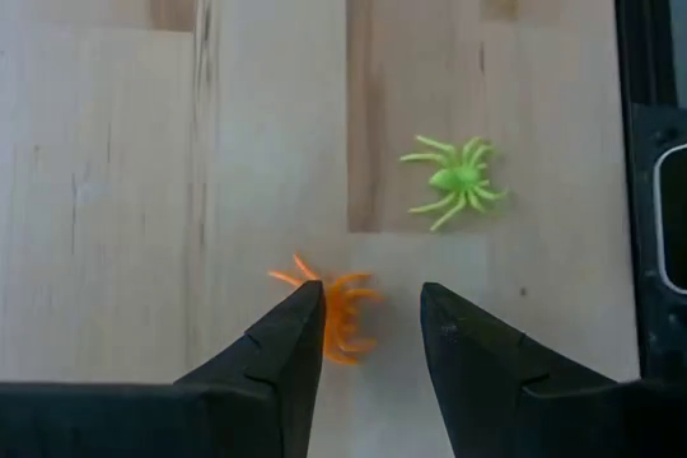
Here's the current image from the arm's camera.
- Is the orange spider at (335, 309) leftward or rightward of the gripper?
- left
